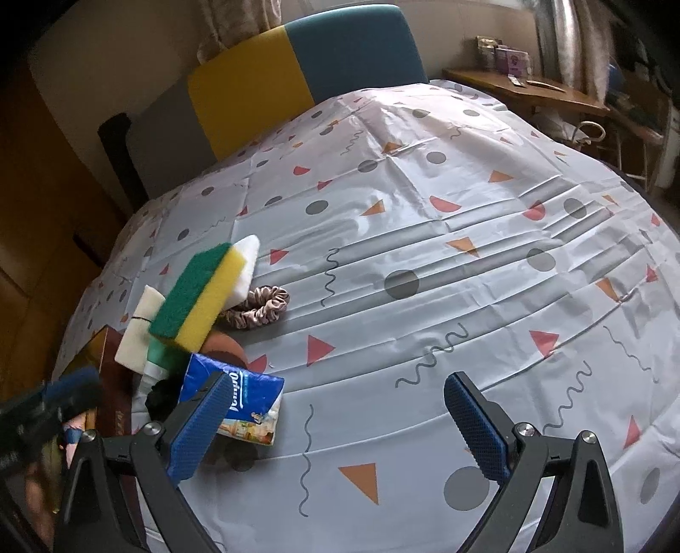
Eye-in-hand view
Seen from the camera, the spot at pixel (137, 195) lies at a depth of 84.1 centimetres.
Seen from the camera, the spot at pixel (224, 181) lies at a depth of 49.9 centimetres.
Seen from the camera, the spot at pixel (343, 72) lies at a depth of 57.1 centimetres.
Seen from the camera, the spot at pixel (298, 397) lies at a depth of 19.1 centimetres.
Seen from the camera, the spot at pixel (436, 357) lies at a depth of 17.8 centimetres.
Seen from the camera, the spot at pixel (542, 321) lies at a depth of 16.2 centimetres.
